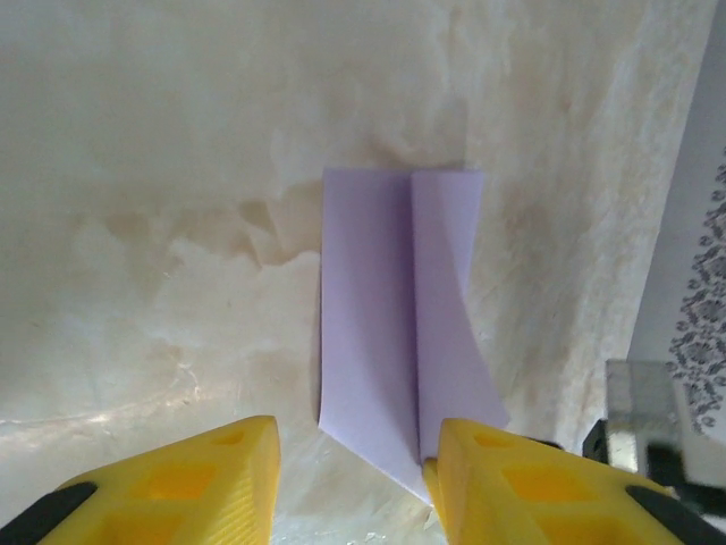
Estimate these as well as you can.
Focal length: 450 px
How far from the camera would you say the point at (585, 293) is? (in mm)
395
Distance of the purple paper seen at (397, 329) from the lens? (in mm)
199
When you look at this picture and think about how far things are from the camera, which would you say is nearer, the point at (306, 162) or the point at (107, 486)?
point at (107, 486)
Looking at this photo, is the point at (627, 258) farther from the camera than the point at (413, 303)? True or false?
true
Which of the point at (290, 422) and the point at (17, 125) is the camera farther from?
point at (290, 422)
For the log: distance between the point at (306, 162) and the purple paper seen at (397, 329)? (in mm)
89
